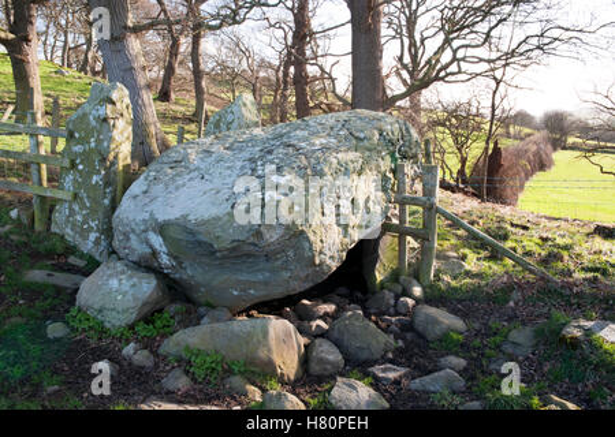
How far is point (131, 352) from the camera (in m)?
4.43
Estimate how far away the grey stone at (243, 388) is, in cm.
403.5
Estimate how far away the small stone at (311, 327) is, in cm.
509.4
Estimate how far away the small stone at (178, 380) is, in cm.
405.9
